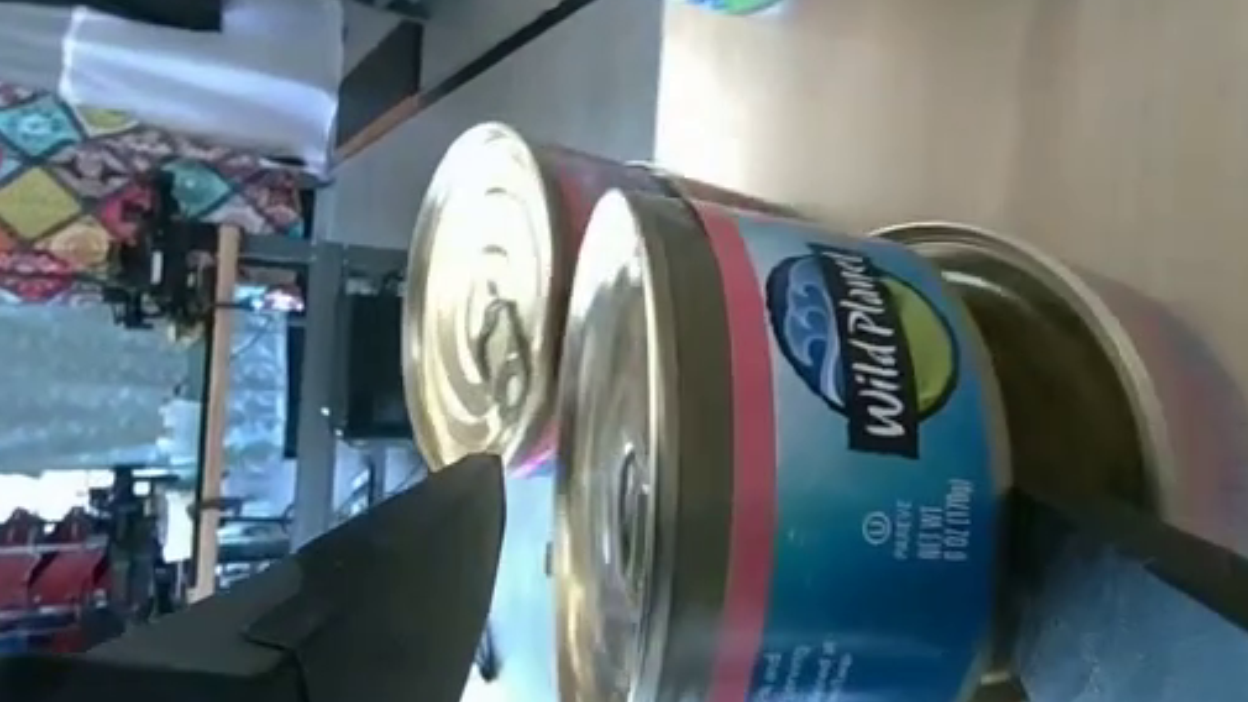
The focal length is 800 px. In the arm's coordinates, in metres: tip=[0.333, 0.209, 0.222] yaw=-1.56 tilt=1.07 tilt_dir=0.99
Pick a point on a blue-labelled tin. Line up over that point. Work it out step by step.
Blue-labelled tin: pixel (839, 495)
Spot straight below the gripper: (1078, 487)
Offset right in the image ≈ 0.022 m, after correcting for the viewing angle (in raw pixels, the point is left of the landing spot)
Offset up in the image ≈ 0.000 m
Image right, in the arm's axes = (cos(yaw), sin(yaw)) = (cos(-1.56), sin(-1.56)) = (0.011, -1.000)
Image up, in the arm's axes = (-sin(yaw), cos(yaw)) = (1.000, 0.011)
Move = offset right × image right + offset up × image up = 0.022 × (0.011, -1.000) + 0.000 × (1.000, 0.011) = (0.000, -0.022) m
Goal = tip + move = (0.333, 0.209) + (0.000, -0.022) = (0.333, 0.187) m
Length of the move = √(0.000² + (-0.022)²) = 0.022 m
Lined up already (within 0.02 m)? 0.022 ≥ 0.02, so no
